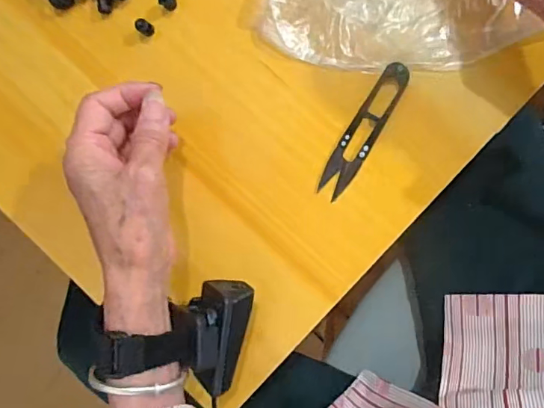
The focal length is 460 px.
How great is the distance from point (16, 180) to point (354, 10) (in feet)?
0.98

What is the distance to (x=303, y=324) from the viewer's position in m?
0.34

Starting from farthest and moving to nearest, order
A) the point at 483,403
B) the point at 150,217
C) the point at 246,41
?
the point at 246,41
the point at 483,403
the point at 150,217

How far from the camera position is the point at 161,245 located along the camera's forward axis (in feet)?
0.93

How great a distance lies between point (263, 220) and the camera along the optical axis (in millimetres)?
352

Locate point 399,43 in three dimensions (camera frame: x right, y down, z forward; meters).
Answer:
(0.087, -0.109, 0.310)

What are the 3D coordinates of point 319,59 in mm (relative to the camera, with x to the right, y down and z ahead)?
(35, -103, 329)

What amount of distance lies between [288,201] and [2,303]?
92.1 cm

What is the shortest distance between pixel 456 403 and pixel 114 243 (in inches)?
9.85

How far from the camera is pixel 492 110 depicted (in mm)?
305

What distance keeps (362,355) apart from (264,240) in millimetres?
189

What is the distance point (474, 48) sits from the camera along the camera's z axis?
303 millimetres

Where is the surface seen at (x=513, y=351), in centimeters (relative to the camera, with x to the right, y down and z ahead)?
(18.2, 11.1, 33.3)

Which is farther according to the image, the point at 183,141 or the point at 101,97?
the point at 183,141

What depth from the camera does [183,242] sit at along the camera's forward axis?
1.197 feet

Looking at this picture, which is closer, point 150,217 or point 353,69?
point 150,217

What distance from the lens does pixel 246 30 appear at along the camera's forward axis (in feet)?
1.13

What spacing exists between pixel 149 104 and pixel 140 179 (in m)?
0.06

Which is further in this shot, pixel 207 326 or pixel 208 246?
pixel 208 246

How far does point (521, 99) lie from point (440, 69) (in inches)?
2.29

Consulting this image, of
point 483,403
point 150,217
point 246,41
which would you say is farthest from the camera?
point 246,41

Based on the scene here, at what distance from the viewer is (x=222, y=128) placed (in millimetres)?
353

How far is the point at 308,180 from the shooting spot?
0.34 metres
